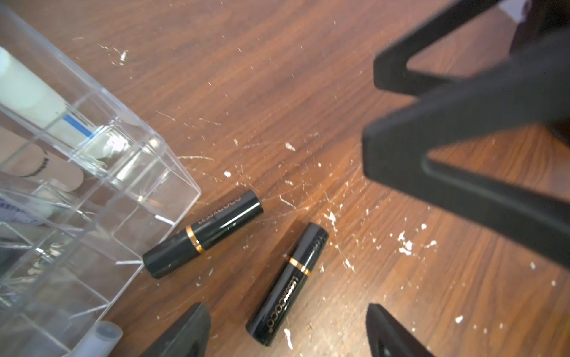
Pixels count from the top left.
Checking: how far is the spot at [236, 34] from my camera right now? Roughly is fine. Say it as you would aloud. -> twenty-one centimetres
Work out which of the spot at [133, 64] and the spot at [230, 317] is closer to the camera. -> the spot at [230, 317]
Where along the depth axis is the spot at [167, 267], counting from the camera? Roughly is fine. Say it as you would aloud. -> thirteen centimetres
At what distance from the camera does the spot at [339, 179] appear? Roughly is fine. Say it as you would aloud. -> eighteen centimetres
depth of the spot at [246, 300]
Roughly is fine. Say it as you would aloud. -> fourteen centimetres
I want to know how far the spot at [82, 44] is from the camera. Roughly is fine. Say it as you would aloud. -> seventeen centimetres
